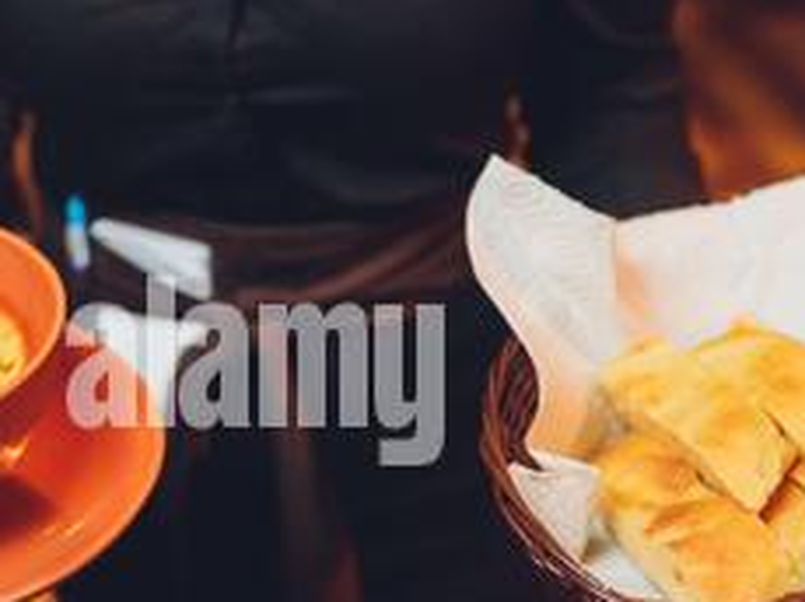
Q1. Work out how far the bread piece seen at (691, 533) is from the camera's viewpoint. (Unit: mm) Just the number.
A1. 878

